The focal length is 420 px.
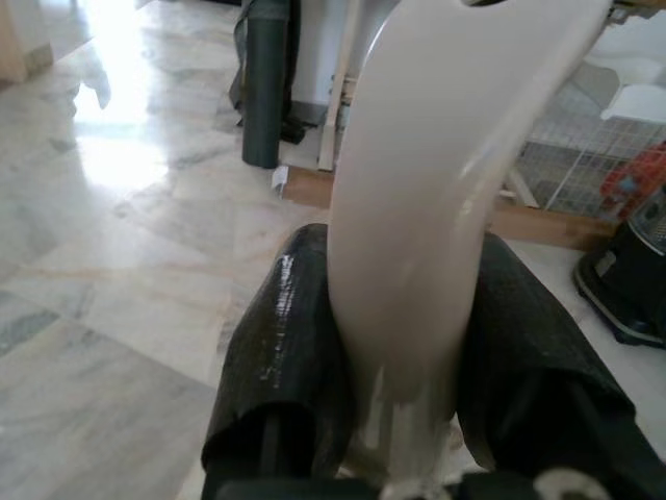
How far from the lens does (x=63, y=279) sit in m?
0.918

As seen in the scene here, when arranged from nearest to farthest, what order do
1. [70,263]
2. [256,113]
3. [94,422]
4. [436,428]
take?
1. [436,428]
2. [94,422]
3. [70,263]
4. [256,113]

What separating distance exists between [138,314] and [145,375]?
0.143 meters

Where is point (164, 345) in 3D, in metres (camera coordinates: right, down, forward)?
(-0.343, 0.202, 0.850)

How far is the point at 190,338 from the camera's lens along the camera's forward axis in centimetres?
87.1

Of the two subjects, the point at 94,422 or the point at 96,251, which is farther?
the point at 96,251

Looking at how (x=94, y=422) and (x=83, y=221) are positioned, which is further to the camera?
(x=83, y=221)

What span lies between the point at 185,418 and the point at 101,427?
14.0 centimetres

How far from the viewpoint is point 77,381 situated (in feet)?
2.565

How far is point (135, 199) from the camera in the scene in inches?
45.41

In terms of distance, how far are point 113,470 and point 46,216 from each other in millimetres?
675

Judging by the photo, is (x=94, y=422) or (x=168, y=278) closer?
(x=94, y=422)

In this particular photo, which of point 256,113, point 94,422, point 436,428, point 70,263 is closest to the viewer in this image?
point 436,428

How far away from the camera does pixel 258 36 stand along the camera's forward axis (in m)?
1.150

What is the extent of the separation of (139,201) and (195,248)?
0.246 m

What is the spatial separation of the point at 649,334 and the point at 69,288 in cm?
135.5

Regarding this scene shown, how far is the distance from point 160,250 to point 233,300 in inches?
9.35

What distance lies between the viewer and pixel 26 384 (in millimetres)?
765

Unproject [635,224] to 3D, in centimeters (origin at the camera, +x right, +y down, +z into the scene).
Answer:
(80.3, -5.6, 111.9)

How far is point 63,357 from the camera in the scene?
80.6 cm

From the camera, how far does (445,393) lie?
6.9 cm

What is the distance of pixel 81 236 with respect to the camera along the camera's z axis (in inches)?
39.96

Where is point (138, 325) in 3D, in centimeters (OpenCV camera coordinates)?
(-40.6, 16.6, 87.1)
